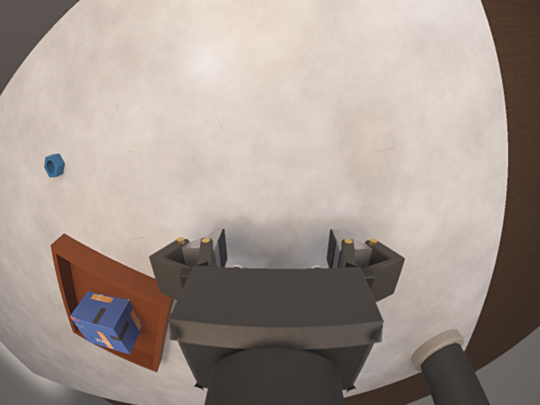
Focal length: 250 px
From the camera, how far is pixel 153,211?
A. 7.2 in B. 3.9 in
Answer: A.
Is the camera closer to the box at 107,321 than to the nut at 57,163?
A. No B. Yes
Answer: A.
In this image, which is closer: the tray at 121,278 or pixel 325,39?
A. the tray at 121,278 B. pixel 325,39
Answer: B.
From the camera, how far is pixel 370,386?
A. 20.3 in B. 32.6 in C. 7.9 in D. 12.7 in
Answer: D.
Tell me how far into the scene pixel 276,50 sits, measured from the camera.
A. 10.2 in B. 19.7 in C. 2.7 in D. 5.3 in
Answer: D.
